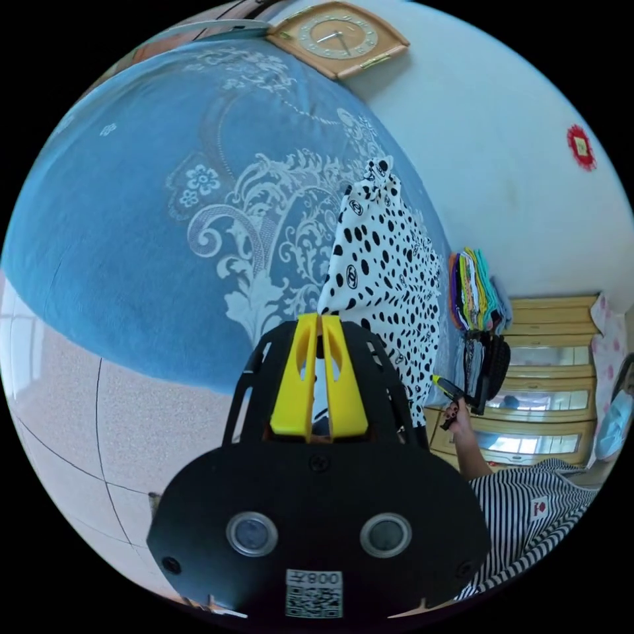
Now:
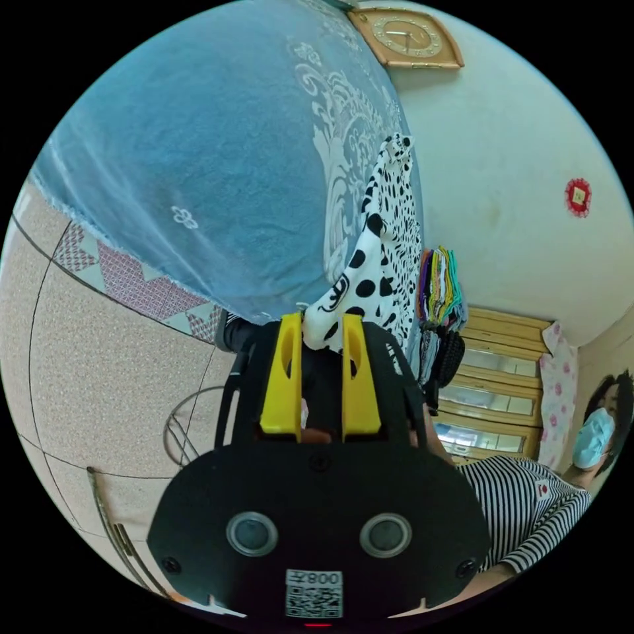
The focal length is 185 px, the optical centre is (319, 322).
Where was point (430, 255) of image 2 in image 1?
[456, 261]
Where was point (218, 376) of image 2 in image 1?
hidden
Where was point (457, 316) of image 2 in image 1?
[501, 315]
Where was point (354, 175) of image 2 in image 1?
[293, 289]
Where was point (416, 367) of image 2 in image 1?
[461, 381]
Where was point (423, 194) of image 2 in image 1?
[432, 198]
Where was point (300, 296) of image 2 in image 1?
hidden
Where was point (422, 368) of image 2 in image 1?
[469, 381]
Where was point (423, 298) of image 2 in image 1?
[456, 310]
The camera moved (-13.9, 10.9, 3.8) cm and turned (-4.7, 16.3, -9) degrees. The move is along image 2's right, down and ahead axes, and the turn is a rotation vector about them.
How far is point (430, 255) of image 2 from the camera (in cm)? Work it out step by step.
In image 1: (456, 261)
Lens distortion: too large to triangulate
Estimated depth ≈ 114.9 cm
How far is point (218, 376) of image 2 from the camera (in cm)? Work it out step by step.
In image 1: hidden, so can't triangulate
Estimated depth ≈ 72.3 cm
